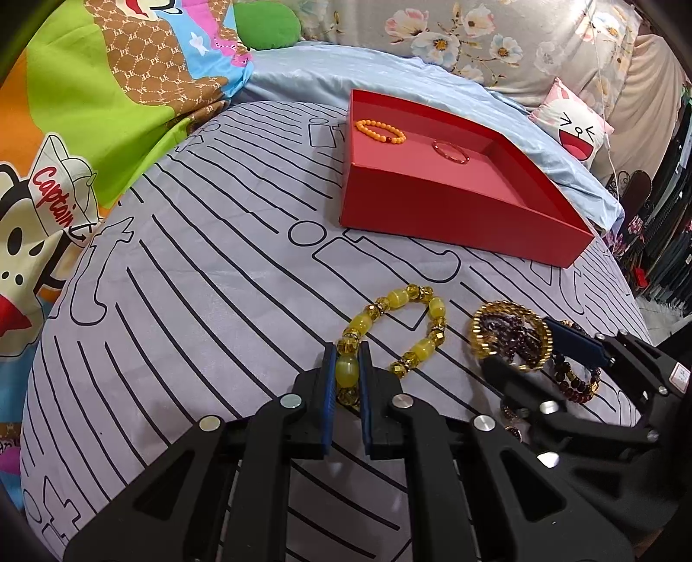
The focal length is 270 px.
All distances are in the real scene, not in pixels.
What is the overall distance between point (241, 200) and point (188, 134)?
0.219 metres

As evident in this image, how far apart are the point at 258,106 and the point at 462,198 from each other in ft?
1.124

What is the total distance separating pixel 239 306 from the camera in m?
0.133

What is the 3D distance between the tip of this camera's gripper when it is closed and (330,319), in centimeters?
1.9

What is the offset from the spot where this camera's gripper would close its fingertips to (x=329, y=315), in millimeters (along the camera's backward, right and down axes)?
(-10, -9, -17)

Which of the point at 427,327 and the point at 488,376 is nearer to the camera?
the point at 488,376

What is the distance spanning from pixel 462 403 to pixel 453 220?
0.118 meters

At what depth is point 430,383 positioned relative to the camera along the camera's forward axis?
0.126 m

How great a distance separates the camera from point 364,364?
100 mm

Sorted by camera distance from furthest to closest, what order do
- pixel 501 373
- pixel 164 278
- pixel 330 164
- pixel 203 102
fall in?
pixel 203 102 > pixel 330 164 > pixel 164 278 > pixel 501 373

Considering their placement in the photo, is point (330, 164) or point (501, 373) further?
point (330, 164)

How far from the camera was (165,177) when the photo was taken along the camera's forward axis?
190mm

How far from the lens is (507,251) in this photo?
0.193 m

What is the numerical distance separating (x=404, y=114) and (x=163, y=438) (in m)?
0.410

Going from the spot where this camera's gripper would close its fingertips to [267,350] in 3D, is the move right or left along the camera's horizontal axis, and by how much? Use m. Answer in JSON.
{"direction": "left", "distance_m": 0.038}

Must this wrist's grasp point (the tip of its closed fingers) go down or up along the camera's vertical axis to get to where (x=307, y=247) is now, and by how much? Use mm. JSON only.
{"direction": "up", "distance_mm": 56}

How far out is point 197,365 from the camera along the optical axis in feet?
0.361

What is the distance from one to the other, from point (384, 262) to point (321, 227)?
50 millimetres

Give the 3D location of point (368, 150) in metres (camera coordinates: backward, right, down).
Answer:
(-0.264, 0.024, -0.142)

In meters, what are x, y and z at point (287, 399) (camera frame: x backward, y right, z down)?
(-0.078, -0.019, 0.038)

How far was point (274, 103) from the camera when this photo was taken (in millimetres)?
338

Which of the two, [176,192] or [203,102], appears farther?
[203,102]

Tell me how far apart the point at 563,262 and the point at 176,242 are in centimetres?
33.2

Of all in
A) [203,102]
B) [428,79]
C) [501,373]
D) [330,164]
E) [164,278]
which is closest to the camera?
[501,373]

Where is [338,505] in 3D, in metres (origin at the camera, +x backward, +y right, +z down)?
(-0.084, -0.003, 0.096)

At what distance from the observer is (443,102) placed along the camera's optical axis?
0.425 m

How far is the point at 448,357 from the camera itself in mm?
137
